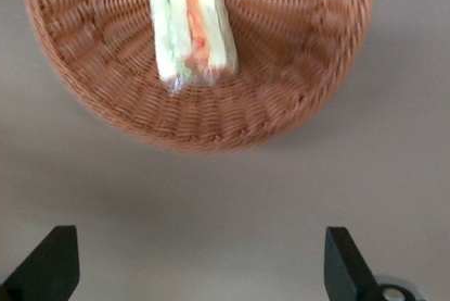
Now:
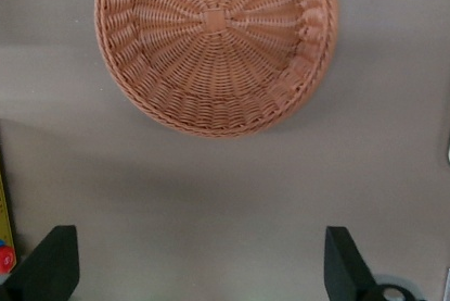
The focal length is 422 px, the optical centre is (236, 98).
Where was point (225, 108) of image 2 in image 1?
[198, 109]
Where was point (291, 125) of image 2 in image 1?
[285, 142]
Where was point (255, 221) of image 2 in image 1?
[224, 256]
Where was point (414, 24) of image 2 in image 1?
out of view
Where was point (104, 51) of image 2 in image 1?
[33, 13]
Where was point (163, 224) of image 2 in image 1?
[106, 246]
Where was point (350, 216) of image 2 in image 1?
hidden
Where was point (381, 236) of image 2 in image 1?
hidden
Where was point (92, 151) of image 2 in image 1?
[20, 144]
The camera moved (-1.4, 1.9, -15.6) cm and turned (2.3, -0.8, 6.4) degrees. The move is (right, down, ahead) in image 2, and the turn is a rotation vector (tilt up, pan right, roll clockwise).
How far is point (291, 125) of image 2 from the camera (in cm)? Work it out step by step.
Match in image 1: (285, 142)
Lens distortion: small
With the camera's turn undone = (285, 142) rotated by (-2.3, 0.8, -6.4) degrees = (297, 153)
Disparity in y = 153 - 125 = 28 px
Pixels from centre = 153 - 98 = 55 px
Depth = (focal length * move down - pixels from centre * move ahead) / disparity = (422 * 1.9 - 55 * (-15.6)) / 28 = (801.8 - (-858)) / 28 = 1659.8 / 28 = 59.3 cm
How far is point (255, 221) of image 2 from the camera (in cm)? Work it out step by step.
Match in image 1: (224, 256)
Lens distortion: small
With the camera's turn undone = (224, 256) rotated by (-2.3, 0.8, -6.4) degrees = (249, 276)
Disparity in y = 276 - 221 = 55 px
Pixels from centre = 276 - 98 = 178 px
Depth = (focal length * move down - pixels from centre * move ahead) / disparity = (422 * 1.9 - 178 * (-15.6)) / 55 = (801.8 - (-2776.8)) / 55 = 3578.6 / 55 = 65.1 cm
